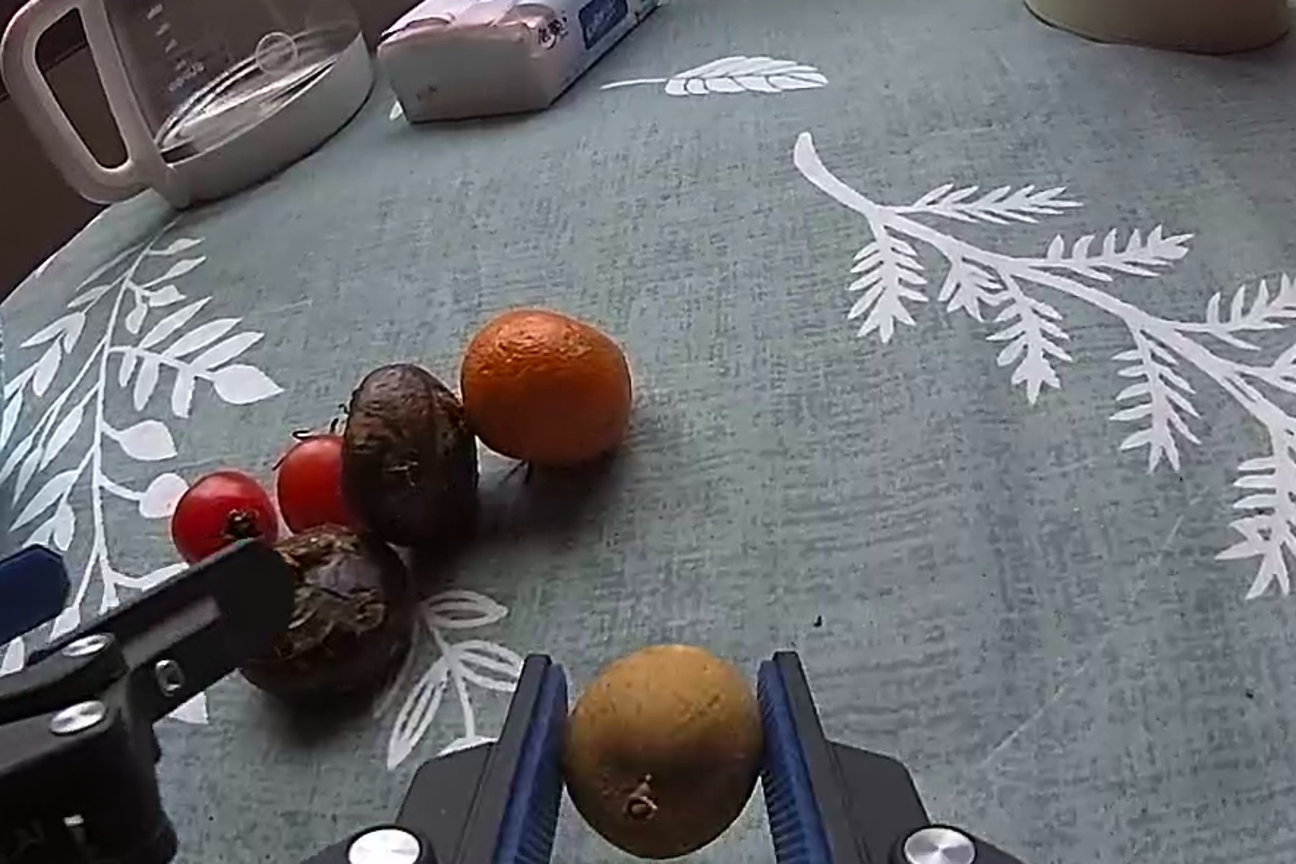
Input: Starting at the red tomato @ <226, 505> in the picture, which horizontal direction leads away from the yellowish fruit @ <665, 730>, right or left?
Output: left
Input: If the yellowish fruit @ <665, 730> were turned to face toward the dark brown fruit @ <404, 426>, which way would it face in the image, right or left?
Output: left
Input: Sorting items by how far they are from the camera, closest first, does the yellowish fruit @ <665, 730> come after the dark brown fruit @ <404, 426>?
Output: no
